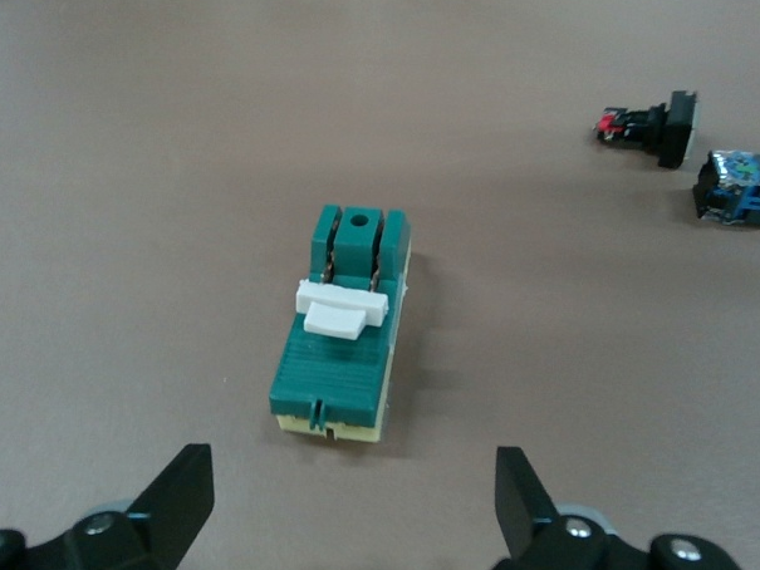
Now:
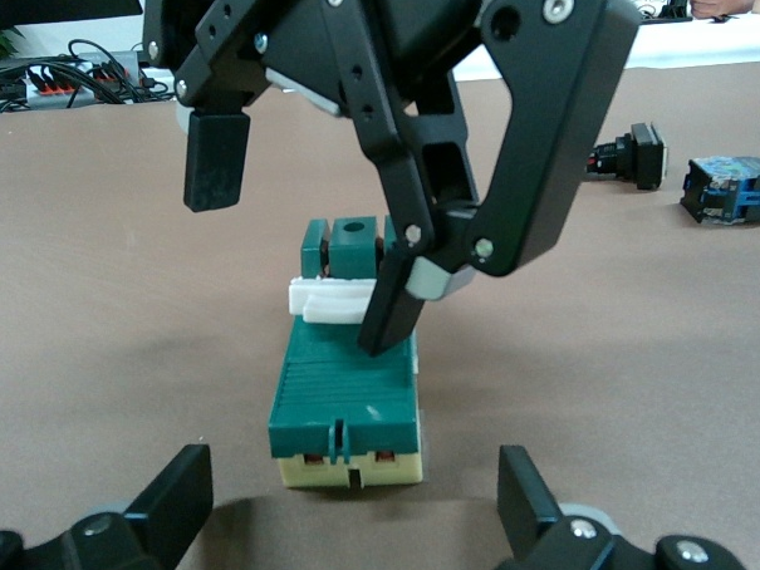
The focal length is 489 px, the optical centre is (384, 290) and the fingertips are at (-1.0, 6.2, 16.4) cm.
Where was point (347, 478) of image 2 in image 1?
[324, 433]
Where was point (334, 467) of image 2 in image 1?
[315, 425]
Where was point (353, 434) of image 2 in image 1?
[328, 410]
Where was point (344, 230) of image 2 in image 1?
[351, 223]
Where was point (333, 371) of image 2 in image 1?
[322, 356]
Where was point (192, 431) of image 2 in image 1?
[219, 372]
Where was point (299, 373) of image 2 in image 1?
[297, 354]
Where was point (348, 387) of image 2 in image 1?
[331, 373]
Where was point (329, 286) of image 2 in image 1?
[327, 296]
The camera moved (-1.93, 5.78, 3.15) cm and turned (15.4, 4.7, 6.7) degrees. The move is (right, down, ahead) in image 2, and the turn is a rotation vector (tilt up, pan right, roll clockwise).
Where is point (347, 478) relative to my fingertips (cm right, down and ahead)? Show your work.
Match in image 1: (324, 433)
Lens distortion: small
Without the rotation = (324, 433) rotated by (-15.4, -4.7, -6.7) degrees = (300, 605)
Parallax in y = 605 - 478 = 127 px
Pixels from centre = 605 - 290 = 315 px
Depth = (focal length * move down - pixels from centre * move ahead) / parallax = (489 * 5.78 - 315 * 3.15) / 127 = (2826.42 - 992.25) / 127 = 1834.17 / 127 = 14.4 cm
Right of the camera = (x - centre x) * depth / focal length = (347 - 384) * 14.4 / 489 = -1.1 cm
Down from the camera = (y - centre y) * depth / focal length = (478 - 290) * 14.4 / 489 = 5.5 cm
From the fingertips = (right, down, depth) - fingertips = (-1.1, 5.5, 14.4) - (-1.0, 6.2, 16.4) = (-0.1, -0.7, -2.0) cm
Between the fingers? yes
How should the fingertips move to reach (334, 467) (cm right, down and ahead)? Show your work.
Match in image 1: (315, 425)
Lens distortion: small
Without the rotation = (315, 425) rotated by (-15.4, -4.7, -6.7) degrees = (289, 596)
Parallax in y = 596 - 467 = 129 px
Pixels from centre = 596 - 290 = 306 px
Depth = (focal length * move down - pixels from centre * move ahead) / parallax = (489 * 5.78 - 306 * 3.15) / 129 = (2826.42 - 963.9) / 129 = 1862.52 / 129 = 14.4 cm
Right of the camera = (x - centre x) * depth / focal length = (334 - 384) * 14.4 / 489 = -1.5 cm
Down from the camera = (y - centre y) * depth / focal length = (467 - 290) * 14.4 / 489 = 5.2 cm
From the fingertips = (right, down, depth) - fingertips = (-1.5, 5.2, 14.4) - (-1.0, 6.2, 16.4) = (-0.5, -1.0, -2.0) cm
Between the fingers? maybe
